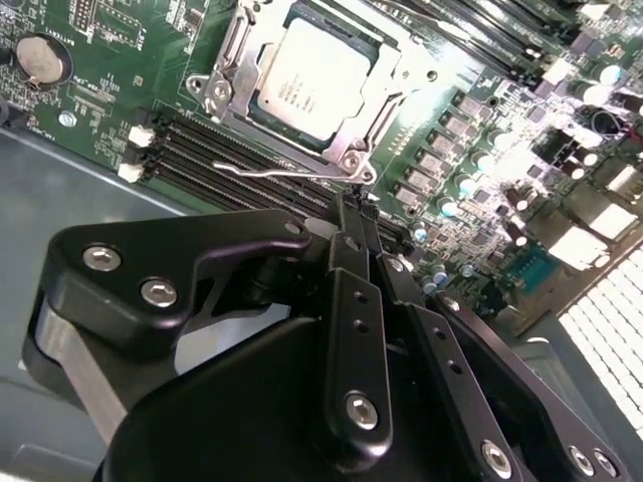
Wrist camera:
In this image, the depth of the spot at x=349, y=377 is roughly 7 cm.
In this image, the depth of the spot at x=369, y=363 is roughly 7 cm.
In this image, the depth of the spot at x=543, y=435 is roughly 8 cm.
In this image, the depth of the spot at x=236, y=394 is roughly 6 cm.
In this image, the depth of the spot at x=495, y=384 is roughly 10 cm.
